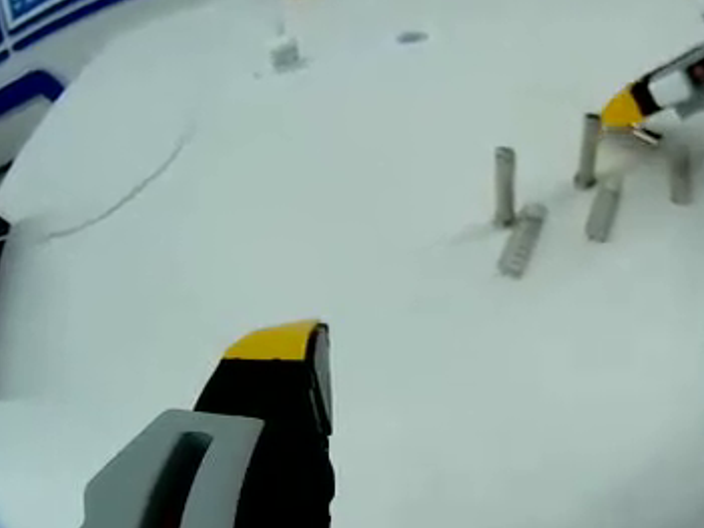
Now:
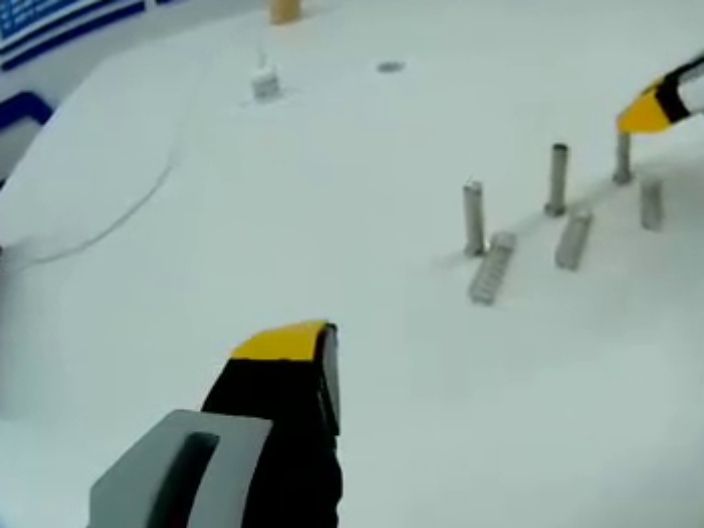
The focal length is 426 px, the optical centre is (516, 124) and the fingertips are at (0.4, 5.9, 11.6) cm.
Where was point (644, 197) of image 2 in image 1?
[674, 171]
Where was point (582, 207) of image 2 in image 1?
[612, 179]
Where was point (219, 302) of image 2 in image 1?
[230, 279]
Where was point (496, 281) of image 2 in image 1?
[526, 253]
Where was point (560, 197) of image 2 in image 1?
[590, 168]
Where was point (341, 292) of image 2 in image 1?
[357, 268]
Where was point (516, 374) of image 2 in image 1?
[544, 350]
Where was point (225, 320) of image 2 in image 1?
[235, 298]
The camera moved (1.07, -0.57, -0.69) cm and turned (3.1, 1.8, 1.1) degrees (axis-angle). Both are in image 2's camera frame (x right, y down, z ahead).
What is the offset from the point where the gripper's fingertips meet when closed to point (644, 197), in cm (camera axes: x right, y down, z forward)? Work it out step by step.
Match in image 1: (674, 171)
Lens distortion: too large to triangulate
Estimated depth ≈ 32.0 cm
Right of the camera ≈ 10.1 cm
Down from the camera ≈ 5.7 cm
From the fingertips = (right, down, depth) − fingertips = (10.1, 5.7, 32.0) − (0.4, 5.9, 11.6) = (9.7, -0.2, 20.4) cm
If I closed now, would that point be between the fingertips? no
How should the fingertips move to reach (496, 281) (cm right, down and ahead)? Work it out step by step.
Match in image 1: (526, 253)
Lens distortion: too large to triangulate
Estimated depth ≈ 25.8 cm
Right of the camera ≈ -1.3 cm
Down from the camera ≈ 10.0 cm
From the fingertips = (right, down, depth) − fingertips = (-1.3, 10.0, 25.8) − (0.4, 5.9, 11.6) = (-1.7, 4.1, 14.2) cm
If I closed now, would that point be between the fingertips? no
